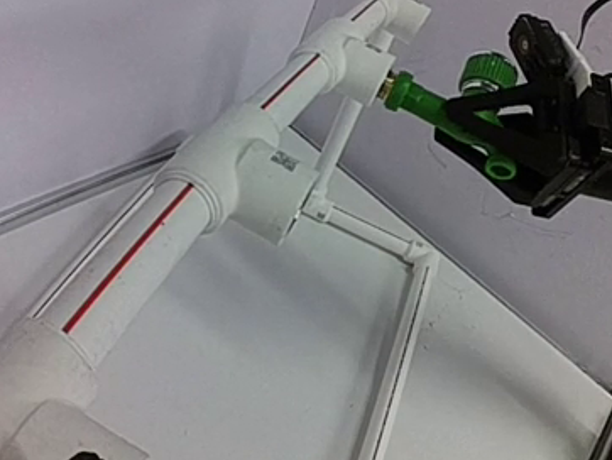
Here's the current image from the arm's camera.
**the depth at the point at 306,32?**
It's 923 mm away.

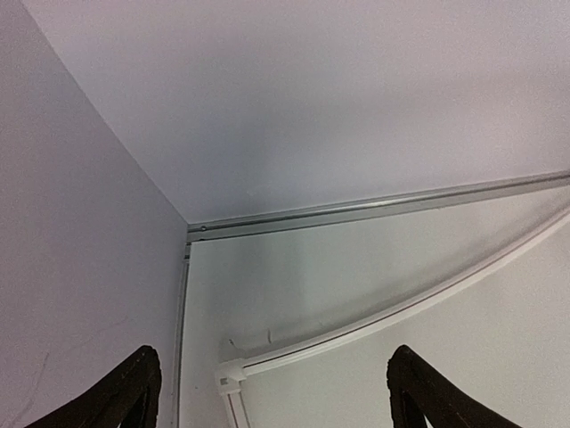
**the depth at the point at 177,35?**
It's 293 mm away.

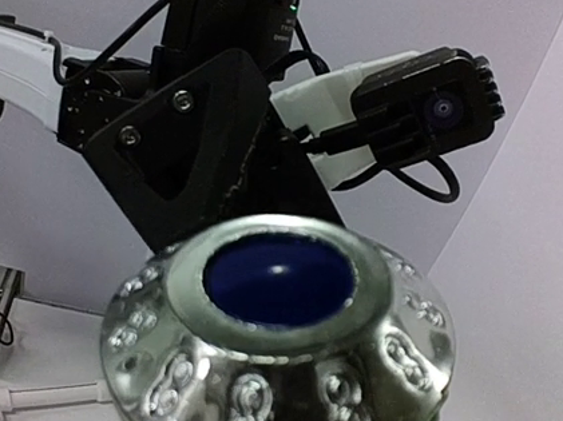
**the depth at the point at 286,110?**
It's 201 mm away.

